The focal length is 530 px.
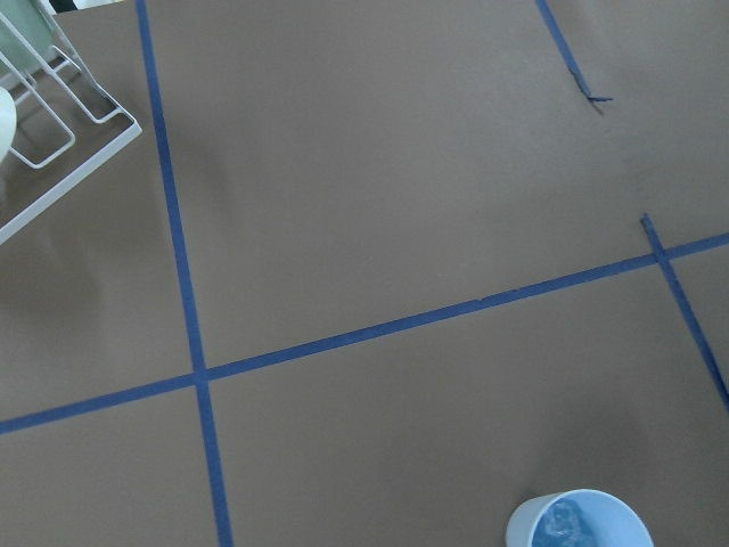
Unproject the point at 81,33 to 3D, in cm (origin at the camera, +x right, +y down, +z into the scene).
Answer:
(-28.1, -24.1, 52.3)

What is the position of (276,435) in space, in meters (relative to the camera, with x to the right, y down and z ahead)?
(-0.068, 0.123, 0.408)

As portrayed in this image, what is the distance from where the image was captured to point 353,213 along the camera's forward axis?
1.539ft

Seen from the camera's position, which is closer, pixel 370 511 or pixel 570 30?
pixel 370 511

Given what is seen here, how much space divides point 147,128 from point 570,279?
404 millimetres

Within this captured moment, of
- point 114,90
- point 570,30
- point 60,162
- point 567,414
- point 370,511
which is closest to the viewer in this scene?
point 370,511

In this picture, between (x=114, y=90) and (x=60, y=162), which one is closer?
(x=60, y=162)

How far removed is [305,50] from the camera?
1.718 ft

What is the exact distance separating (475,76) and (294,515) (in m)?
0.425

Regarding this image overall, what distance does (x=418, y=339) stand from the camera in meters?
0.434

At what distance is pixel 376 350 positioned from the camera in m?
0.431

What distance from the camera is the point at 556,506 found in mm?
375

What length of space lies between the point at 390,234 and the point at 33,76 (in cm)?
37.0

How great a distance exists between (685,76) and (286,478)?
0.531 meters

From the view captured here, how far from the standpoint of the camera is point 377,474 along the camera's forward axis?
401 millimetres

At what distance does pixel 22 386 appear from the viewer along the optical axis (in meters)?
0.415

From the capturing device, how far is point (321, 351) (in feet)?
1.408

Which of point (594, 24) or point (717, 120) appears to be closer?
point (717, 120)

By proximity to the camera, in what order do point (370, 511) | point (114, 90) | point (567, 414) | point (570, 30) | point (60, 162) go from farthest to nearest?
point (570, 30)
point (114, 90)
point (60, 162)
point (567, 414)
point (370, 511)

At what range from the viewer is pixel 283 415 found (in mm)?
413

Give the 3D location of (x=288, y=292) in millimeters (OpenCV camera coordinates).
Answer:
(-64, 13, 444)

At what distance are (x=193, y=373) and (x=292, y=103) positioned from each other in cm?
26.4

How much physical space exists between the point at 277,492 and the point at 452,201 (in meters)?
0.282
